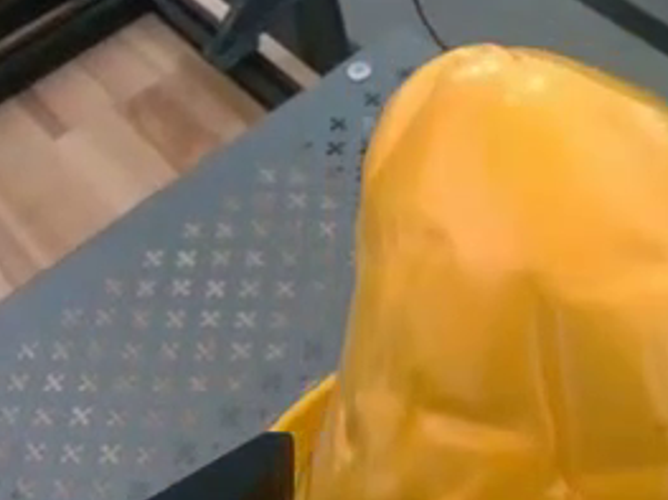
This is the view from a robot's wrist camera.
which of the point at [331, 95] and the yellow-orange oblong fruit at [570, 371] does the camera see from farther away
It's the point at [331, 95].
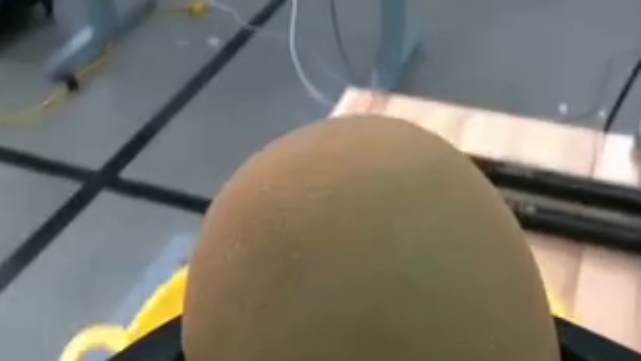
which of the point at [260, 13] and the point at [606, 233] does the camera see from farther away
It's the point at [260, 13].
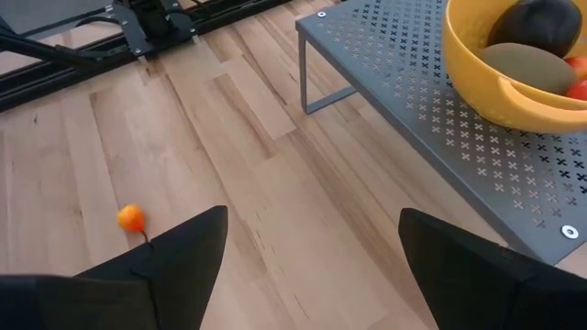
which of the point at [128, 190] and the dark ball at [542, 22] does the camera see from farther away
It's the point at [128, 190].
